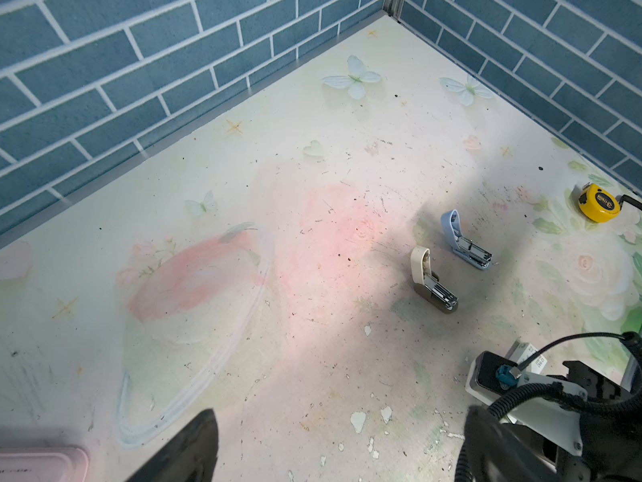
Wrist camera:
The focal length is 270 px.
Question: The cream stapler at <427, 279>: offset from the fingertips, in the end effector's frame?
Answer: The TCP reaches the cream stapler at <427, 279> after a tool-frame translation of 124 mm to the right, 99 mm down and 259 mm forward.

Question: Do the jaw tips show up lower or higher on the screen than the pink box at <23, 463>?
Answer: In the camera image, the jaw tips appear higher than the pink box at <23, 463>.

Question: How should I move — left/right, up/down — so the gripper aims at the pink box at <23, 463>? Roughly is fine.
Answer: Go 291 mm to the left and 177 mm down.

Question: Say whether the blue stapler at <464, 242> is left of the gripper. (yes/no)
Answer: No

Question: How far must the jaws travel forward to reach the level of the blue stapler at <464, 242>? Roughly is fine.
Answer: The blue stapler at <464, 242>: 309 mm.

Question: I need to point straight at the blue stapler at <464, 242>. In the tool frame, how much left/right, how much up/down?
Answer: The in-plane displacement from the gripper axis to the blue stapler at <464, 242> amounts to 192 mm to the right and 69 mm down.

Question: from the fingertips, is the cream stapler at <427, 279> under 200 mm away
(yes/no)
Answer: No

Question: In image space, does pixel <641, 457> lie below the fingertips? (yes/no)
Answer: Yes.

